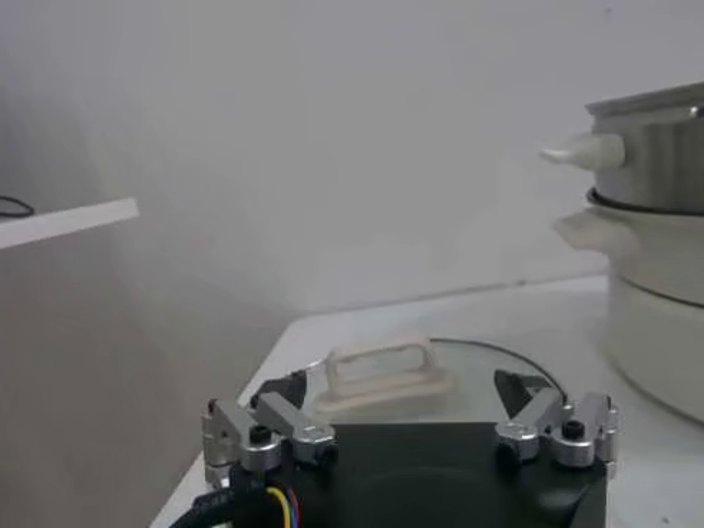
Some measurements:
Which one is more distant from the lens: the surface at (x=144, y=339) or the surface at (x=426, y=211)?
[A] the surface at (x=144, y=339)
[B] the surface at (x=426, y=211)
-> [A]
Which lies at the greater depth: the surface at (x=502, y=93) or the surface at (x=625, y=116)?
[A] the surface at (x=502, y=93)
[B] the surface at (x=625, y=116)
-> [A]
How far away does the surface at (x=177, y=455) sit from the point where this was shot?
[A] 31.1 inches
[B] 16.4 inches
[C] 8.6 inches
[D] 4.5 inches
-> [A]
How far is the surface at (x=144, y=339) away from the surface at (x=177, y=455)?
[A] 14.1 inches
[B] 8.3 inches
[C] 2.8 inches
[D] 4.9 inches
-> [B]
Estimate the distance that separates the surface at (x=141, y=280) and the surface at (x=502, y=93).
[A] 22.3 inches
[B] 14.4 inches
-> [A]
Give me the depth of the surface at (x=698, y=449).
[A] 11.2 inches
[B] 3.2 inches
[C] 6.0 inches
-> [A]
